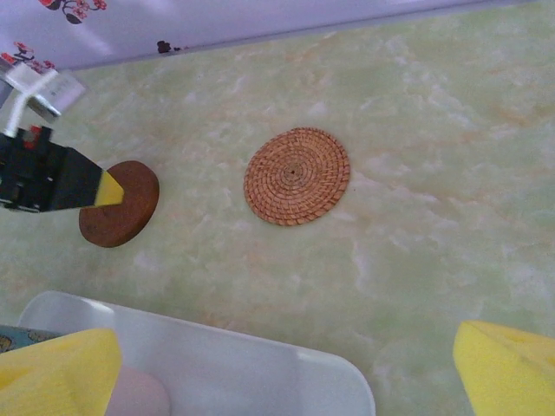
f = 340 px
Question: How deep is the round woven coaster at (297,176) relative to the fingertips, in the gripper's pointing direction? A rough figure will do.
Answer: 24 centimetres ahead.

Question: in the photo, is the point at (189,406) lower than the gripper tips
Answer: Yes.

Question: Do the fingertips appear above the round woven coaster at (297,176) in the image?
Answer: No.

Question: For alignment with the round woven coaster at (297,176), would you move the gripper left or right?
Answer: From what I can see, right.

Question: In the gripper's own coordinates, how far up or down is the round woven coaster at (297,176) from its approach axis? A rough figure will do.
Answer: Move 4 centimetres down.

